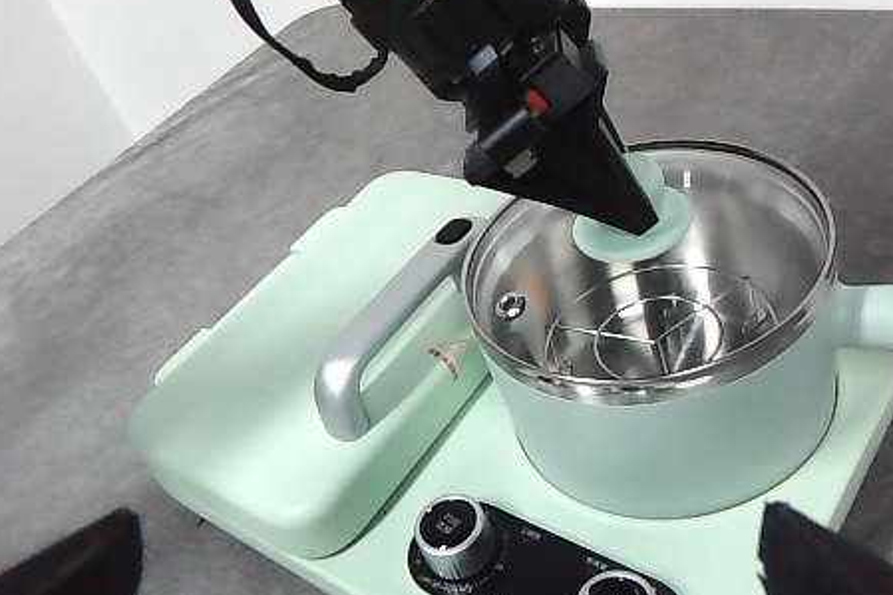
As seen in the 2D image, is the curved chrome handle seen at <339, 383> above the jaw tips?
Yes.
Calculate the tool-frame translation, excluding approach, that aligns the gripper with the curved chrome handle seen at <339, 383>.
53 mm left / 110 mm down.
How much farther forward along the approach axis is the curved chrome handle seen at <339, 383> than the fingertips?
282 mm.
